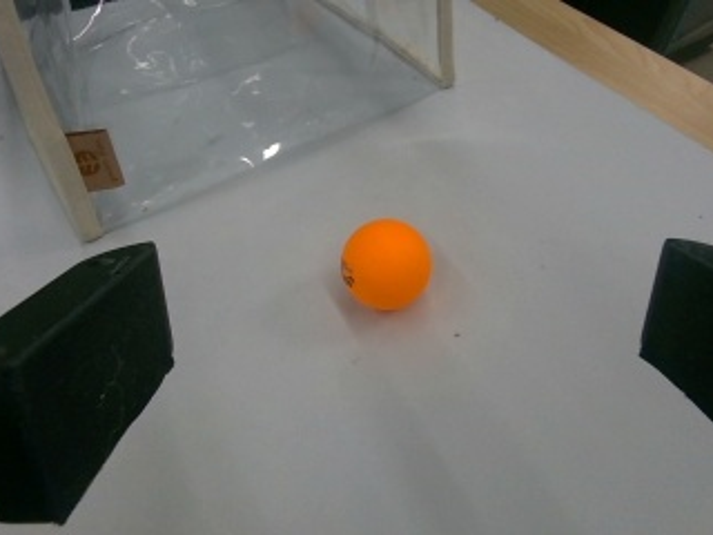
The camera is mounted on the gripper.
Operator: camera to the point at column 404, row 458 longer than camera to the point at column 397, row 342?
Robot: No.
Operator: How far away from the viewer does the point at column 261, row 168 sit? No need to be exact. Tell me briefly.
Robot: About 29 cm from the camera.
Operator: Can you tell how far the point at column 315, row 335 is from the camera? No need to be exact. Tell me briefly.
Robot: Depth: 22 cm.
